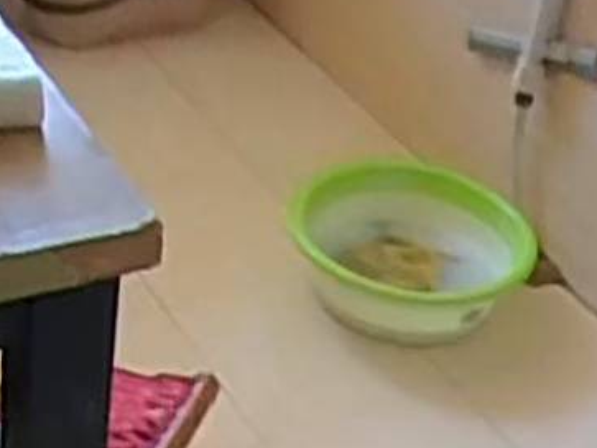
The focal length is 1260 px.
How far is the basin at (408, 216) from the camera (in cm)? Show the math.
Opposite edges: (293, 241), (537, 241)
Actual size ≈ 33.6 cm
Size in the image = 537 − 293 = 244 px
Distance = focal length × actual size ÷ size in the image = 1260 × 33.6 ÷ 244 = 173.5 cm
